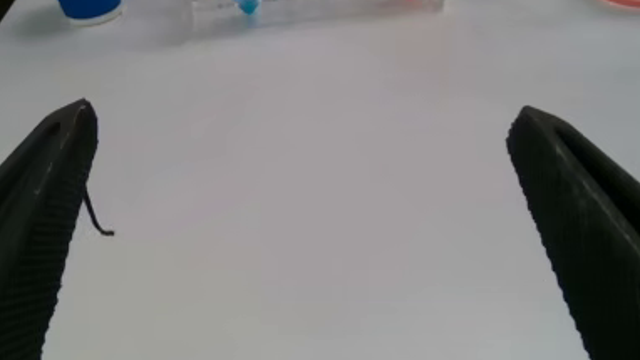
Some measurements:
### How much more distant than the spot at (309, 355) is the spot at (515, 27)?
about 19 cm

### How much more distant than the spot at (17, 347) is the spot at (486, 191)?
about 26 cm

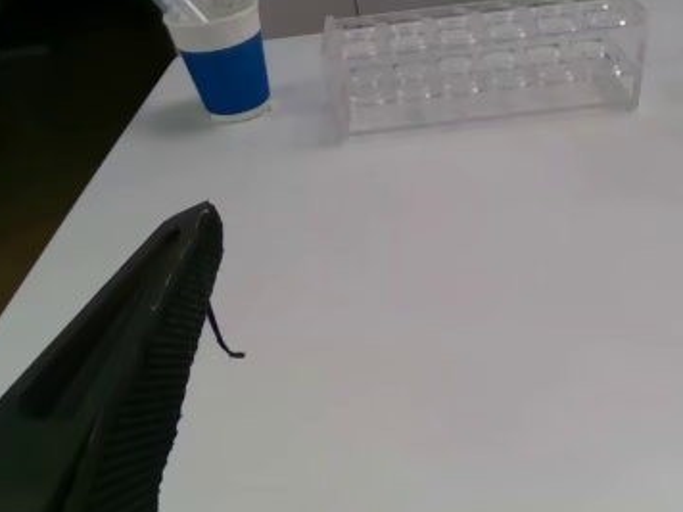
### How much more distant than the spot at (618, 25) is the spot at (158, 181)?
about 7 cm

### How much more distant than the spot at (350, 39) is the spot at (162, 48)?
about 248 cm

